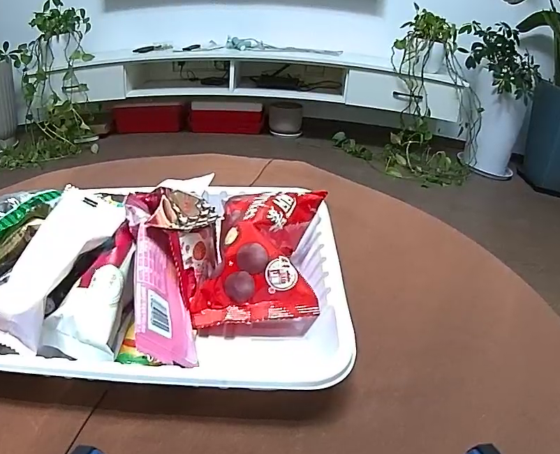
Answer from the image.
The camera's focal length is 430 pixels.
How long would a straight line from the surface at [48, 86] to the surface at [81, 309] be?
Roughly 1.971 metres
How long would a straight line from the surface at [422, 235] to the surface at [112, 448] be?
Roughly 0.293 metres
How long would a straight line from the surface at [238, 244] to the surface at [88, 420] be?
Roughly 0.122 metres
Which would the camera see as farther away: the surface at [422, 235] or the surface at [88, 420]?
The surface at [422, 235]
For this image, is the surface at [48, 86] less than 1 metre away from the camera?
No
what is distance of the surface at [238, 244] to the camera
Roughly 0.231 metres
